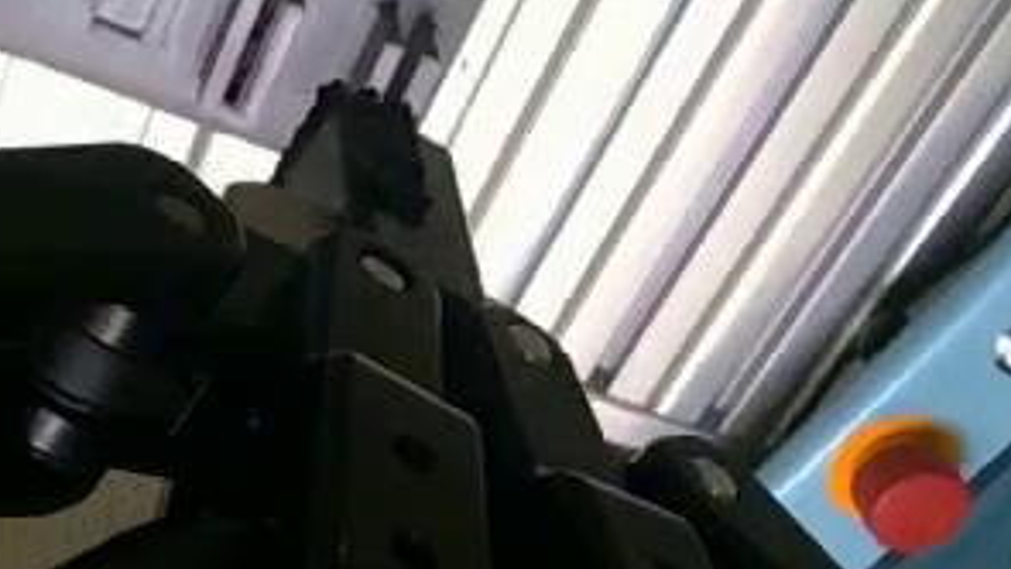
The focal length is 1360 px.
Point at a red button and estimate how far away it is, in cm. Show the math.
Position in the image: (913, 491)
Endpoints: (877, 451), (945, 542)
Size in pixels = √((945 − 877)² + (542 − 451)²) = 114 px
Actual size ≈ 3.1 cm
Depth = focal length × actual size ÷ size in pixels = 1360 × 3.1 ÷ 114 = 37.0 cm
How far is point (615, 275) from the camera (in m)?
0.393
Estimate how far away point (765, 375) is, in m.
0.412
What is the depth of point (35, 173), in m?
0.106
